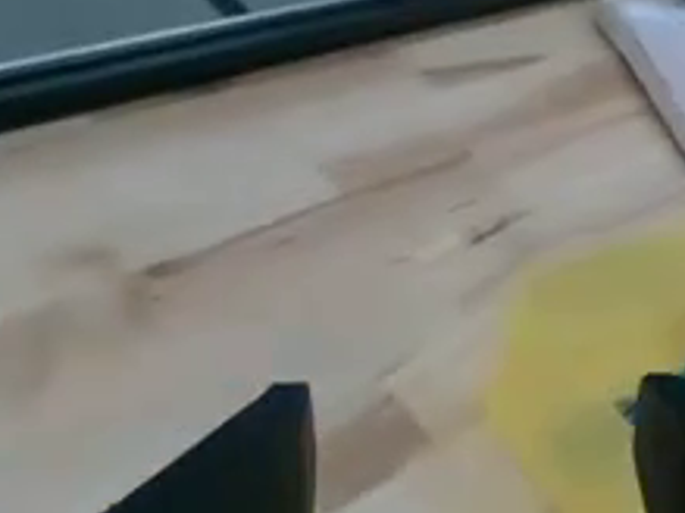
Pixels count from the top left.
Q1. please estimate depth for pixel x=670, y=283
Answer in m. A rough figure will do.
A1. 0.52 meters

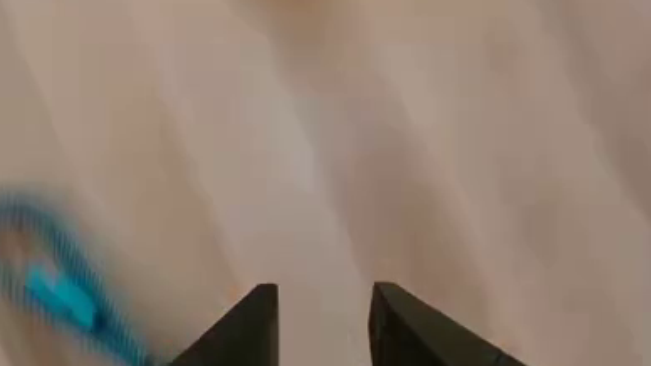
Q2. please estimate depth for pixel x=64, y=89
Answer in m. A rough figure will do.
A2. 0.20 meters

